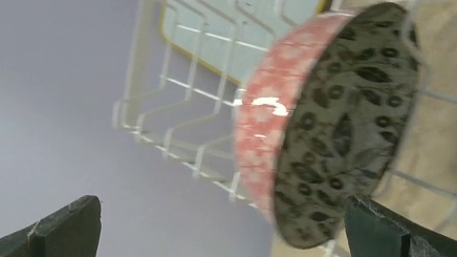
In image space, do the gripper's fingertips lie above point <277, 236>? yes
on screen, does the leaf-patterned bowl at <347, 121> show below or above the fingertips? above
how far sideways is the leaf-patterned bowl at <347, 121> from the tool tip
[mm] right 73
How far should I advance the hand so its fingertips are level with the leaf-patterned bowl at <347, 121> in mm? 88
